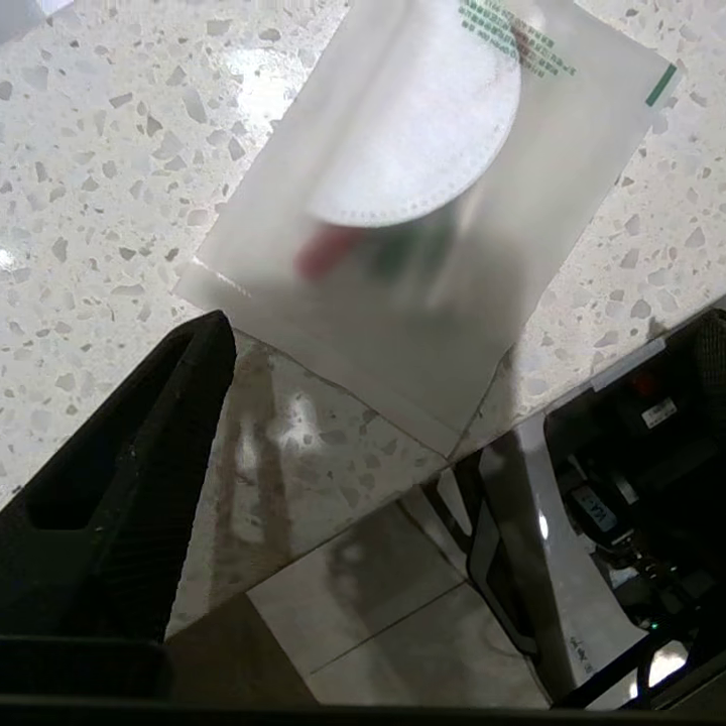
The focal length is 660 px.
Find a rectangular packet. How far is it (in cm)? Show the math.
Location: (441, 162)
Edge pixels: (296, 99), (561, 262)
Size in the image = √((561 - 296)² + (262 - 99)²) = 311 px
Physical size ≈ 6.7 cm
Depth = focal length × physical size / size in the image = 660 × 6.7 / 311 = 14.2 cm
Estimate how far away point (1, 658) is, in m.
0.064
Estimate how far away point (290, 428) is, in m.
0.148
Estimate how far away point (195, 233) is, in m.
0.144
